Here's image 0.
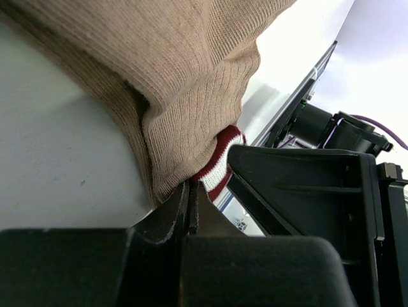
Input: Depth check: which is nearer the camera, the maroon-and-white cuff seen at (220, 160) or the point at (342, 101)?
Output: The maroon-and-white cuff seen at (220, 160).
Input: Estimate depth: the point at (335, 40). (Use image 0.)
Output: 592 mm.
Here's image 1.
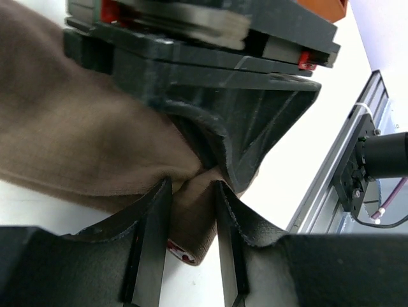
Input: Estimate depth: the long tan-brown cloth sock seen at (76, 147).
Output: 129 mm.
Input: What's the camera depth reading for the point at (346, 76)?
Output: 415 mm.
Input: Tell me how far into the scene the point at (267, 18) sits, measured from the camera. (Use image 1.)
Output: 66 mm.
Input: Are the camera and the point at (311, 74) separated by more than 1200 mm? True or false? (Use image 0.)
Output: False.
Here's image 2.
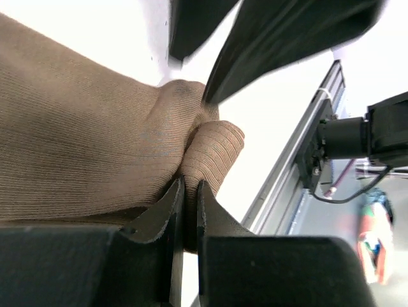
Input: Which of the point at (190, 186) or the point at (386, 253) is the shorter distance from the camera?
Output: The point at (190, 186).
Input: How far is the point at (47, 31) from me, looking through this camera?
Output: 112 mm.
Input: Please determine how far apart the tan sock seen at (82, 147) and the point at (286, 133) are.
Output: 263 mm.
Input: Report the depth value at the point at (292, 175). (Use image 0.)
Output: 155 mm.
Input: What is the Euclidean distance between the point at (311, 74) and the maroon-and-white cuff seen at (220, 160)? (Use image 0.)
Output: 399 mm.
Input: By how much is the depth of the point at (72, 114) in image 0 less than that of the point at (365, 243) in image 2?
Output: 577 mm.
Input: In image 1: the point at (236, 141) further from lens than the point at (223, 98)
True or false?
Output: True.
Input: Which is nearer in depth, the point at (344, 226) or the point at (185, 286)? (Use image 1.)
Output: The point at (185, 286).
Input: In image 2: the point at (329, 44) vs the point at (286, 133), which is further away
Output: The point at (286, 133).
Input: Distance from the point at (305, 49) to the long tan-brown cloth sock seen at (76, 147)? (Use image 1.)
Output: 119 mm.
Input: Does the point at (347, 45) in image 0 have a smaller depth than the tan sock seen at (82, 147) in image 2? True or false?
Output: False.
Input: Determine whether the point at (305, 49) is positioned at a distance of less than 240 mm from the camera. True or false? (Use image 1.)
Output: True.
